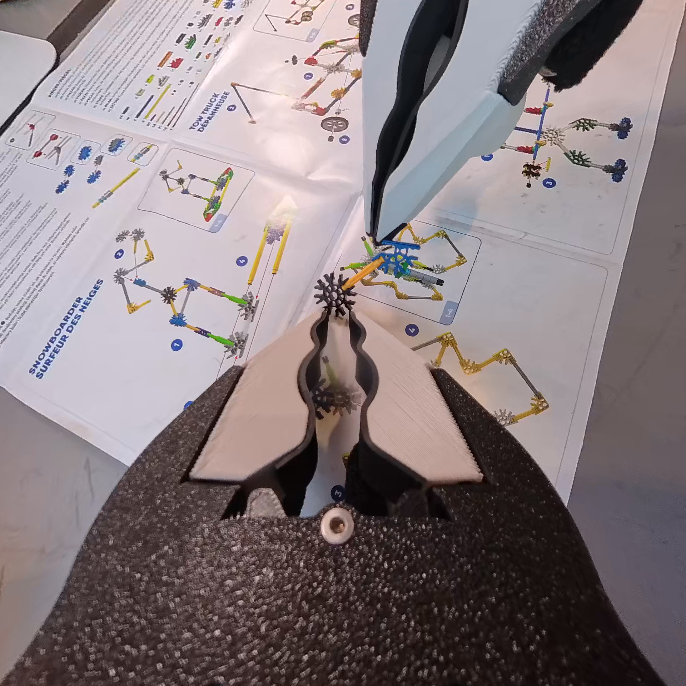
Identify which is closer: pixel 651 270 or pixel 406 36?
pixel 406 36

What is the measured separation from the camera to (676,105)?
168 mm

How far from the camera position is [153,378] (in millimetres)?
157

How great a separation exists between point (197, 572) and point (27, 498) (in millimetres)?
175

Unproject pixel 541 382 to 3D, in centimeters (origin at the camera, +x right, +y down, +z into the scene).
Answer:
(9.4, 1.9, 13.7)

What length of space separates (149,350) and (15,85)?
27.8 centimetres

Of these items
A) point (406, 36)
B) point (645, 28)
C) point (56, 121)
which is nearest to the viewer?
point (406, 36)

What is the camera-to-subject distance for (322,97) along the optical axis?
19.9 cm

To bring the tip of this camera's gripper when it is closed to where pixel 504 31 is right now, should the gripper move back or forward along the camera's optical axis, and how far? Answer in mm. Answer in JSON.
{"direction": "back", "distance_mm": 72}

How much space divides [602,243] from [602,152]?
6.0cm

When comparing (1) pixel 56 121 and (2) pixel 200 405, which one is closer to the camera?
(2) pixel 200 405

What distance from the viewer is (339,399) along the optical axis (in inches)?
5.67

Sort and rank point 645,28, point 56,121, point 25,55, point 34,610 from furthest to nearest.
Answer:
point 25,55, point 56,121, point 645,28, point 34,610

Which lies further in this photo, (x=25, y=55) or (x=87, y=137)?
(x=25, y=55)

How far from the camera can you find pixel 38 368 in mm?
165

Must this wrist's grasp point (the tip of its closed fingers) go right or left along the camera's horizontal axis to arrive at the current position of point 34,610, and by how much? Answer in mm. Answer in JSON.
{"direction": "left", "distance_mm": 142}

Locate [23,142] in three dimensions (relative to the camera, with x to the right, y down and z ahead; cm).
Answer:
(-24.5, -15.4, 22.0)

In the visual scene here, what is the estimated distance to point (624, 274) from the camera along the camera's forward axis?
0.478ft

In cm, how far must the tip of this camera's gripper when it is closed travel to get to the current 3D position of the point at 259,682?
13.0

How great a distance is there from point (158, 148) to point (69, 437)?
19.4cm

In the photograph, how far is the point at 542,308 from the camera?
146 mm

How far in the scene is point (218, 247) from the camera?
0.17 m

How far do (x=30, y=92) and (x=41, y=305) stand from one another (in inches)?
7.88

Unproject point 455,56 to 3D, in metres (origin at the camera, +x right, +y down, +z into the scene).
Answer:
(0.035, -0.090, 0.090)

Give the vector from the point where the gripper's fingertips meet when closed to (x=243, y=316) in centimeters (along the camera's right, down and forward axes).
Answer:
(-5.6, -0.1, 0.9)

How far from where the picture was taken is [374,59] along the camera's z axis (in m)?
0.11

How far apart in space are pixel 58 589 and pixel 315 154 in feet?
0.88
